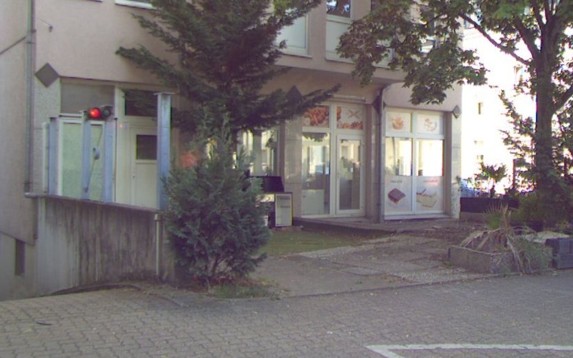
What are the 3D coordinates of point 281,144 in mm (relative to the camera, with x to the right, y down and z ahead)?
(-92, -828, 17043)

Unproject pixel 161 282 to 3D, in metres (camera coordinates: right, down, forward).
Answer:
(-1.43, 1.15, 8.08)

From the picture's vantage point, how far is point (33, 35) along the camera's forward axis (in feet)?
45.5

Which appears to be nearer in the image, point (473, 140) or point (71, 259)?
point (71, 259)

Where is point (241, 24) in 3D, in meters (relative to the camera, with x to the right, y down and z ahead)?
(-0.80, -2.71, 12.49)

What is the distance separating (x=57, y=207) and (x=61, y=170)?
6.82ft

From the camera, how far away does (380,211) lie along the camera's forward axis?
723 inches

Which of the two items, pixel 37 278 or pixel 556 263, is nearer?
pixel 556 263

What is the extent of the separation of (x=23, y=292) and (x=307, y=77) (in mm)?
8002

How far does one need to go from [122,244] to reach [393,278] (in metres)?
3.70

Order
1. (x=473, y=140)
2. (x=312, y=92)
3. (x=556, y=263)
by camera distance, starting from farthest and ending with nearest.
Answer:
(x=473, y=140), (x=312, y=92), (x=556, y=263)

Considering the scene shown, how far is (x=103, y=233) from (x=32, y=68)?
207 inches

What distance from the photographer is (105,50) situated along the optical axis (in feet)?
47.4

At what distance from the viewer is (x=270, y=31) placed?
13844 mm

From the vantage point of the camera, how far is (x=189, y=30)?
12.4 m

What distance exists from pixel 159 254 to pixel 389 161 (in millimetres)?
14675

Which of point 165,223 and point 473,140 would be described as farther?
point 473,140

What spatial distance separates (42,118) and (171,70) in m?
3.05

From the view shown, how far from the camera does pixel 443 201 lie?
20159 millimetres

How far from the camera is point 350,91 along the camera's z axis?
17886 millimetres

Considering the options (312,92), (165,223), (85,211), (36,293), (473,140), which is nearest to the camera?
(165,223)

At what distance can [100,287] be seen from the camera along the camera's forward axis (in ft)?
30.4

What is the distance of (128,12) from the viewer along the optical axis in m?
14.7
